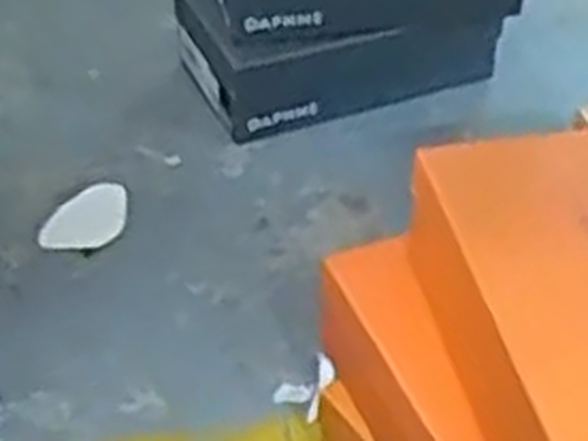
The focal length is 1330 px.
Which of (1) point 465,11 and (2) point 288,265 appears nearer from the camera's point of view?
(2) point 288,265

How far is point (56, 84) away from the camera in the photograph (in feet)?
4.30

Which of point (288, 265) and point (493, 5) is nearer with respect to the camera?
point (288, 265)

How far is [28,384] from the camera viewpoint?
106.2 centimetres

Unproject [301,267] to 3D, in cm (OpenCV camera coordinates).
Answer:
(0.7, 4.1, 116.9)

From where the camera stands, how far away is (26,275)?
3.647ft

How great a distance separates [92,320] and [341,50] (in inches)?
14.32

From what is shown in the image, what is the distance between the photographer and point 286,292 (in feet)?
3.75

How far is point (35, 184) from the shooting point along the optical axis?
123.0 cm

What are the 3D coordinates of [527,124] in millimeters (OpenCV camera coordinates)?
(255, -105, 1444)

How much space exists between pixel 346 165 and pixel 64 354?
0.40 m

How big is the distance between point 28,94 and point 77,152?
8.1 cm

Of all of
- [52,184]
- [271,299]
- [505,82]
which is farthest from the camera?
[505,82]

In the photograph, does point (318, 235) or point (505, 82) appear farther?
point (505, 82)

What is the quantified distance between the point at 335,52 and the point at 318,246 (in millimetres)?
200

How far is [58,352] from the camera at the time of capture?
3.516 ft

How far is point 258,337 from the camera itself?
1.08 m

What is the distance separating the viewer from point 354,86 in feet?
4.28

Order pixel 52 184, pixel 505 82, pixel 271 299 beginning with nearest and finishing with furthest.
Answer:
pixel 271 299
pixel 52 184
pixel 505 82

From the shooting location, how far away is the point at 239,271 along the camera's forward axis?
1181 mm

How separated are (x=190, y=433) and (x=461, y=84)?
1.697ft

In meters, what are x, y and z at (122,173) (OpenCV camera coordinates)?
(-0.159, -0.044, 1.268)

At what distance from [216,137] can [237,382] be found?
0.36 meters
